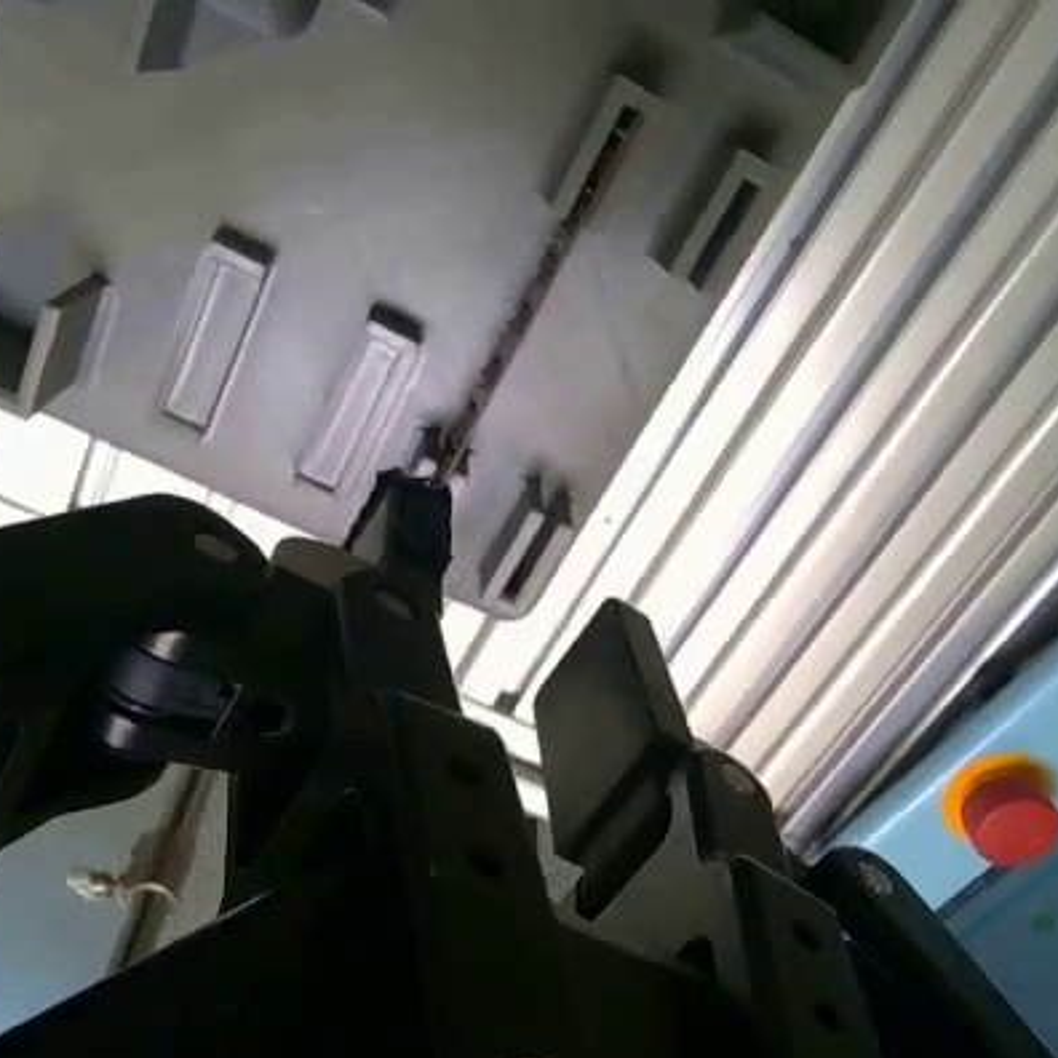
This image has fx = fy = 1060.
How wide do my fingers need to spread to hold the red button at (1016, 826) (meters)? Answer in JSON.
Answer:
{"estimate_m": 0.028}
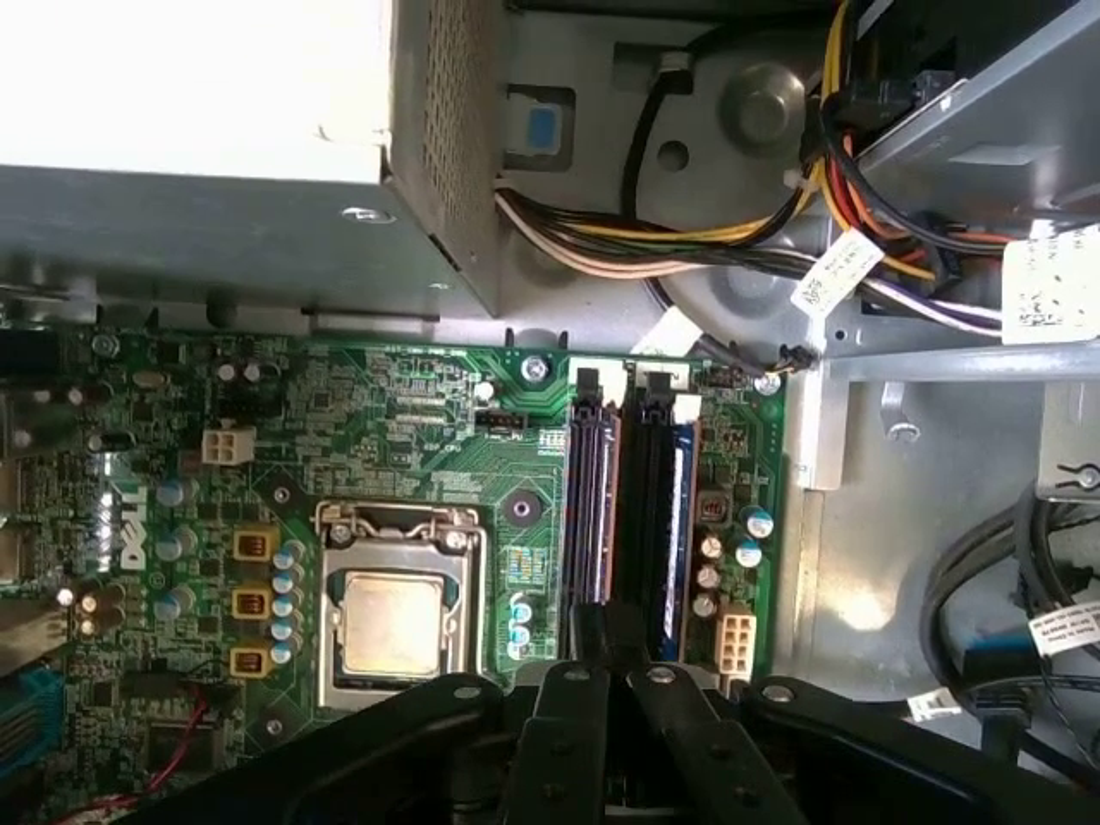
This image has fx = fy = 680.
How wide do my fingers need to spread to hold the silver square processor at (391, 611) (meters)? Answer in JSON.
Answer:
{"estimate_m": 0.031}
